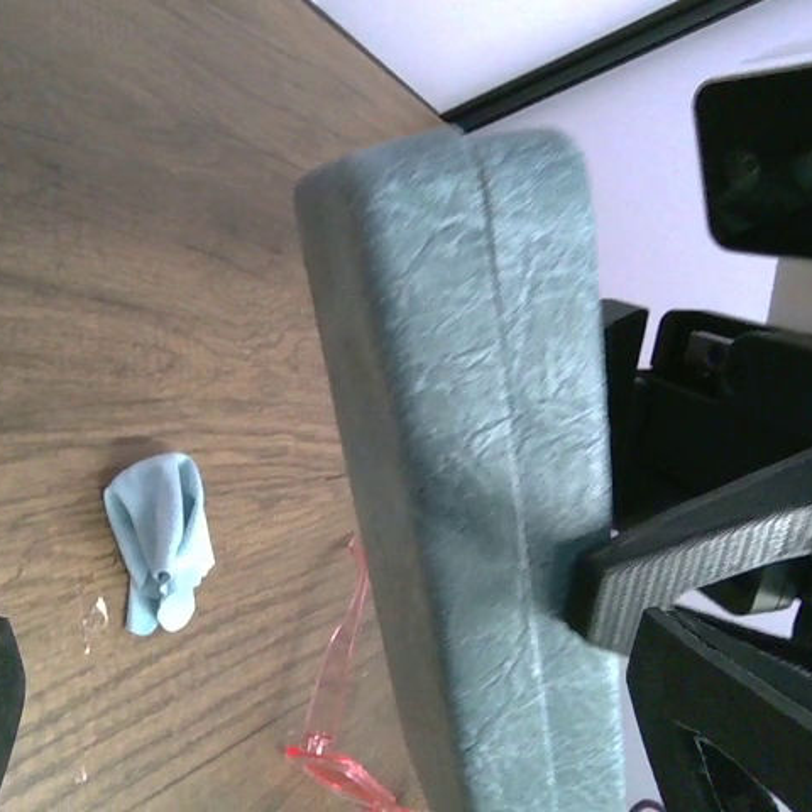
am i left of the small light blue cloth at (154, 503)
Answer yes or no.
no
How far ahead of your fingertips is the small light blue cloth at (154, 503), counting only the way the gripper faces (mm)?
174 mm
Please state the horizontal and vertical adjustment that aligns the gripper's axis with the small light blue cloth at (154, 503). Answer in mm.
74 mm to the left, 87 mm down
